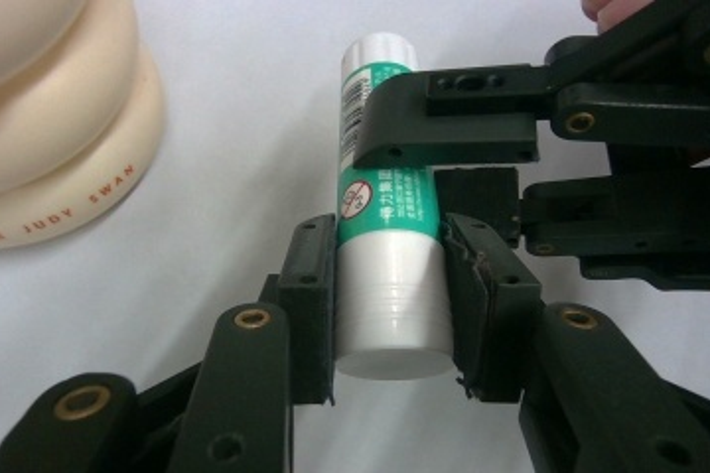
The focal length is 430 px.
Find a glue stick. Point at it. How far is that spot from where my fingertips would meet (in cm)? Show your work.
Where the fingertips would meet: pixel (385, 265), depth ≈ 11.4 cm
Glue stick: pixel (393, 339), depth ≈ 7.2 cm
Ahead = object depth - fingertip depth = 7.2 - 11.4 = -4.2 cm
Right of the fingertips ≈ -0.2 cm
Down from the fingertips ≈ 1.0 cm
Distance = √(ahead² + right² + down²) = √((-4.2)² + (-0.2)² + 1.0²) = 4.3 cm
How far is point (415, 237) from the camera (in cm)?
8.2
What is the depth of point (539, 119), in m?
0.092
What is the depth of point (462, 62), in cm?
21.2
